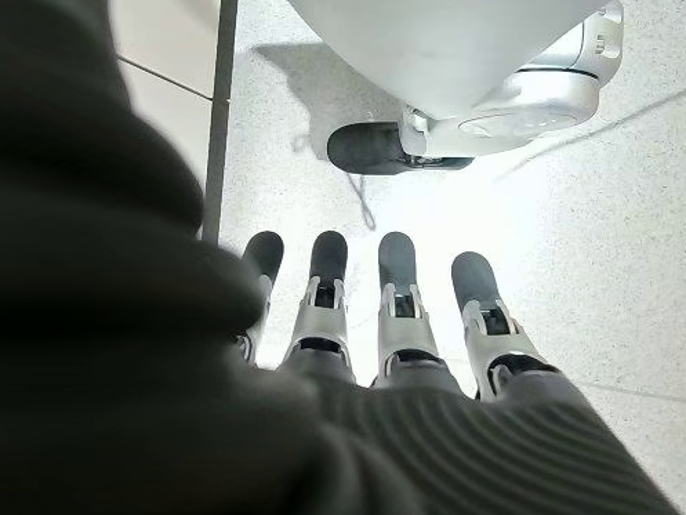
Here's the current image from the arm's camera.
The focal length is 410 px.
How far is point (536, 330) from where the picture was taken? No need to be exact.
54 centimetres
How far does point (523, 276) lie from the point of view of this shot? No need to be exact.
54 centimetres
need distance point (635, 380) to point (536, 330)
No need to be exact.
13 centimetres
